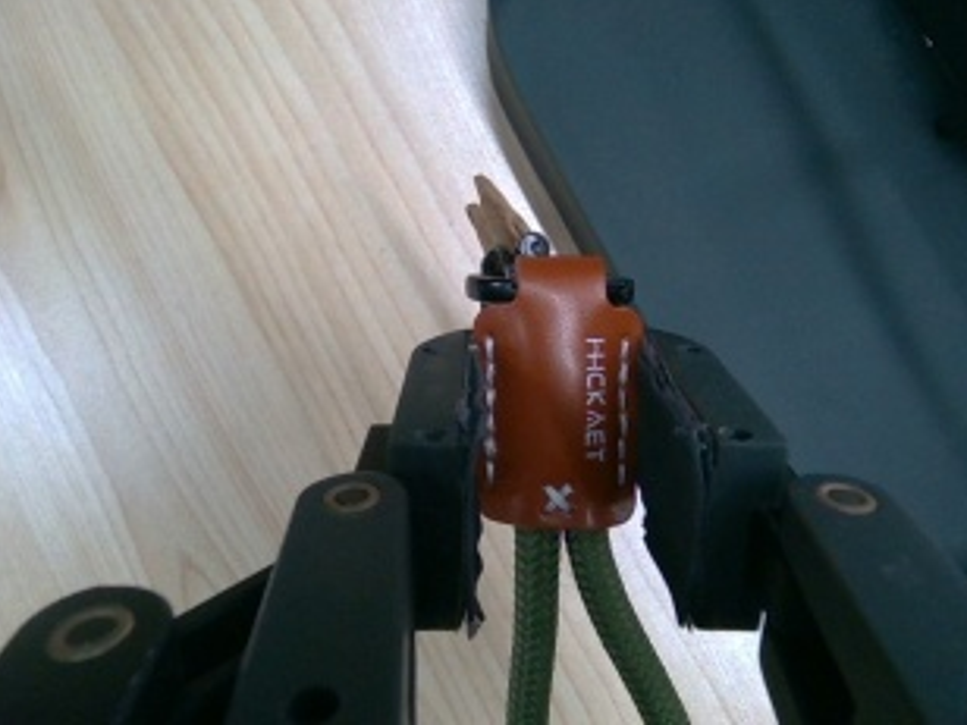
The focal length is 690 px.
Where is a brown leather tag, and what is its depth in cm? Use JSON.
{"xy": [557, 340], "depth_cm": 9.2}
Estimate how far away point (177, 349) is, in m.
0.229
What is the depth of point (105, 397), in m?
0.227
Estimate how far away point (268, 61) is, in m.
0.238
